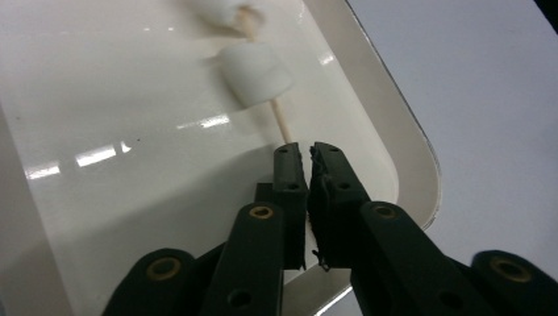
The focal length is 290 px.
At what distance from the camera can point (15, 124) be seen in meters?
0.084

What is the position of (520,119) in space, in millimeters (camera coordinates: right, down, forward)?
(182, -30, 214)

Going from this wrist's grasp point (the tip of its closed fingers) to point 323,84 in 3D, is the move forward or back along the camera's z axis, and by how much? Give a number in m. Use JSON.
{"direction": "forward", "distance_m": 0.025}

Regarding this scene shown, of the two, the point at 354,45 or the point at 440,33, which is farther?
the point at 440,33

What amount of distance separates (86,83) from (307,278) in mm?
97

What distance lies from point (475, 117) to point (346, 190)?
0.537 ft

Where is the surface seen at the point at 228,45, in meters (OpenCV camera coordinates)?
(-0.022, -0.049, 0.125)

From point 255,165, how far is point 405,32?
150 mm

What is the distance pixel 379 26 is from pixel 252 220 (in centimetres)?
16.4

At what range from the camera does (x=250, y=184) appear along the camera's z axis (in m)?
0.107

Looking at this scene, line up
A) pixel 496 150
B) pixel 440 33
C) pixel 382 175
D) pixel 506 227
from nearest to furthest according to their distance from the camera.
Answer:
pixel 382 175 < pixel 506 227 < pixel 496 150 < pixel 440 33

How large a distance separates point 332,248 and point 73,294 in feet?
0.231

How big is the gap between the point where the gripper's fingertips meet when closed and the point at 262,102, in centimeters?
3.5

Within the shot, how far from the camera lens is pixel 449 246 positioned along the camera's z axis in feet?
0.460

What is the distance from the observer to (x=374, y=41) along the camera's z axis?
0.563 ft

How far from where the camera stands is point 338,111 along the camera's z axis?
13.7 centimetres

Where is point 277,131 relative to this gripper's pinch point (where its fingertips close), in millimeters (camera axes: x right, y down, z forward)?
(-10, -19, 6)

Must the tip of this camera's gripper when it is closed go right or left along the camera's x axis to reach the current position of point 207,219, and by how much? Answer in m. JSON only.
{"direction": "left", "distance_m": 0.034}

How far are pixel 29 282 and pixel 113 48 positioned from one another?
7.9cm

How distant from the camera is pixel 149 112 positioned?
10.1 cm

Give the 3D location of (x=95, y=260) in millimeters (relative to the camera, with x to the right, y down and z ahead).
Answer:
(-52, 29, 81)

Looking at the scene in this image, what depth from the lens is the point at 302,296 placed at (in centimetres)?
9.5

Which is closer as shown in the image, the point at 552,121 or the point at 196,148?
the point at 196,148

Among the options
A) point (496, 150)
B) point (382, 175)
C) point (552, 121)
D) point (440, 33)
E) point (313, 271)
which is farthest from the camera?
point (552, 121)

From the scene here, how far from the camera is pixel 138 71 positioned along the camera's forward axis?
104mm

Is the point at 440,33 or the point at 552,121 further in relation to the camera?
the point at 552,121

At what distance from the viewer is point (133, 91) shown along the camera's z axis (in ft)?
0.332
